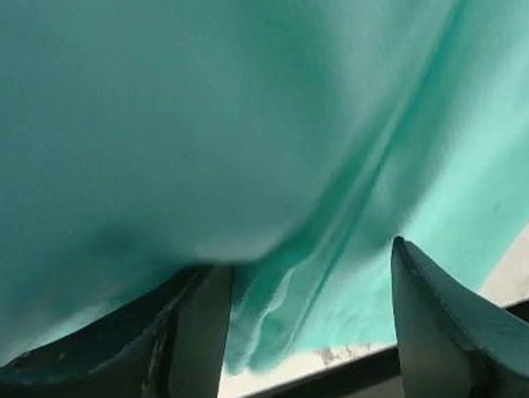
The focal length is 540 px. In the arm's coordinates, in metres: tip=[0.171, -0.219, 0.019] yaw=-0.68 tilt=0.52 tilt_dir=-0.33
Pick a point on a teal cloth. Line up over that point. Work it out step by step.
Teal cloth: at (147, 65)
Spot straight below the gripper: (298, 241)
Gap right in the picture: about -0.030 m
Gap up in the picture: about 0.062 m
Picture right, in the arm's axes = (cos(yaw), sin(yaw)) = (cos(-0.68), sin(-0.68)) = (0.778, -0.629)
Picture up, in the arm's axes = (-sin(yaw), cos(yaw)) = (0.629, 0.778)
Move = gap right * picture right + gap up * picture up = -0.030 * (0.778, -0.629) + 0.062 * (0.629, 0.778) = (0.016, 0.067) m
Target = tip + move = (0.171, -0.219) + (0.016, 0.067) = (0.187, -0.152) m
Length of the move = sqrt(0.016^2 + 0.067^2) = 0.069 m
Lined up already (within 0.02 m)? 0.069 >= 0.02, so no
